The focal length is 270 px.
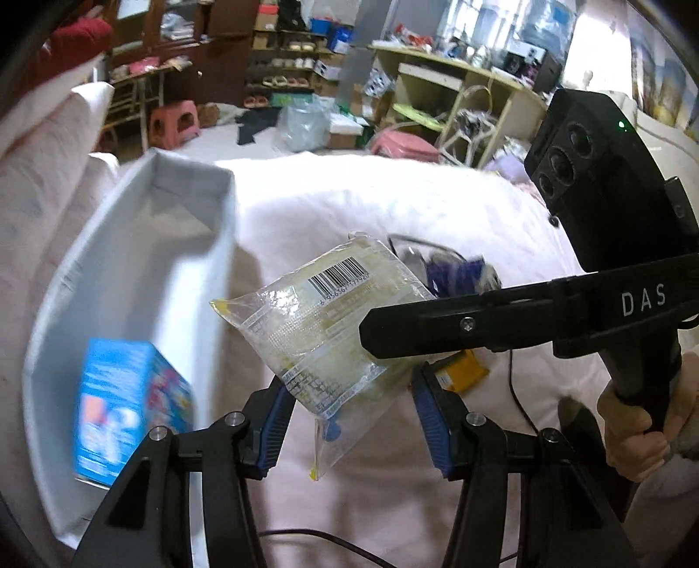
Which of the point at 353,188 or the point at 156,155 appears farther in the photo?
the point at 353,188

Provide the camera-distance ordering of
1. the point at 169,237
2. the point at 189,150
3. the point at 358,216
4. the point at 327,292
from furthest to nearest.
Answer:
1. the point at 189,150
2. the point at 358,216
3. the point at 169,237
4. the point at 327,292

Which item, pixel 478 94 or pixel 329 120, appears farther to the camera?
pixel 329 120

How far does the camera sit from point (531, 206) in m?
0.777

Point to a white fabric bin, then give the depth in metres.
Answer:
[130,271], 0.235 metres

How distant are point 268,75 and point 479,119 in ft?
7.968

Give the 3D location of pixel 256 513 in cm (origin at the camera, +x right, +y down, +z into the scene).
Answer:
(-8.1, 18.4, 16.0)

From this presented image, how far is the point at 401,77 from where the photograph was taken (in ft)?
4.650

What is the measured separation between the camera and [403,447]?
0.738 ft

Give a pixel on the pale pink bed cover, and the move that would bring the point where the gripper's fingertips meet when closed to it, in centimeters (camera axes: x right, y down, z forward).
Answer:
(393, 502), offset (3.7, 15.6, 6.1)

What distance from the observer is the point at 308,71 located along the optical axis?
2285 millimetres

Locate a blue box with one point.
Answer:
(127, 411)

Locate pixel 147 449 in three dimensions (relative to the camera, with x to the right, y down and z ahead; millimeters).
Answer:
(-61, 47, 53)

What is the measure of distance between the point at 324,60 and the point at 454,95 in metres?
1.765

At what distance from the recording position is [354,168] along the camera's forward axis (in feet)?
1.810

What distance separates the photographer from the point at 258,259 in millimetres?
319

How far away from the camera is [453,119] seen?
118.3cm

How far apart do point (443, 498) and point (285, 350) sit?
0.746 ft

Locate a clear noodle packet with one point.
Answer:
[331, 323]

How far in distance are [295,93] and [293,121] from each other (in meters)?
1.677

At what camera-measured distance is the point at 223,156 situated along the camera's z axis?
134.2 cm
